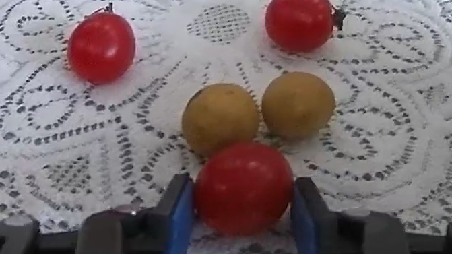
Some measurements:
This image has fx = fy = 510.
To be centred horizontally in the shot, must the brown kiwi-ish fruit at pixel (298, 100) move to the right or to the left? left
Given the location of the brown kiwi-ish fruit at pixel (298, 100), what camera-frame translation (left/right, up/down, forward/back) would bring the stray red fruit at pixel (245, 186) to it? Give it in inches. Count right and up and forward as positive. 0.8, 0.8, 2.0
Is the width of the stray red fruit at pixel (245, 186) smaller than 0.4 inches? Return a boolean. False
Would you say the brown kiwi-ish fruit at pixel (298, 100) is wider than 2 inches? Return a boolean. False
